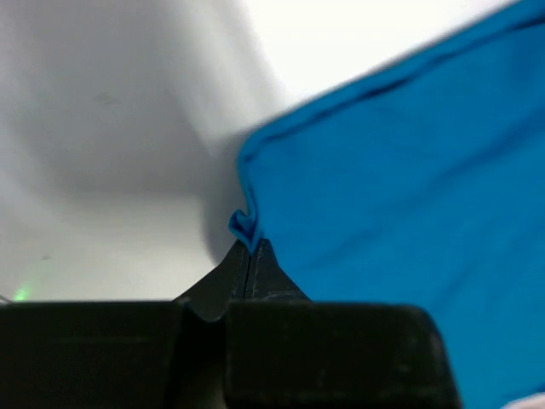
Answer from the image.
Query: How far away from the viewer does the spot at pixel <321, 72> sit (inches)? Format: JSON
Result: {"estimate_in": 5.3}
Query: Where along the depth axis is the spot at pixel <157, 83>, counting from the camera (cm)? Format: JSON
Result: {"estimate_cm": 13.0}
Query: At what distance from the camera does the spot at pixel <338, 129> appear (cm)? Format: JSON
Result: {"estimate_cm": 15.4}
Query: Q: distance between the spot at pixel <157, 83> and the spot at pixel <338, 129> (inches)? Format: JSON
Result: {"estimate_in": 3.2}
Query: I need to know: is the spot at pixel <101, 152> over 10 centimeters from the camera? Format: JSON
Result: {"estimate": true}
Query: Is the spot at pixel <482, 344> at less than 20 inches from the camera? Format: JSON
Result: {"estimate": true}
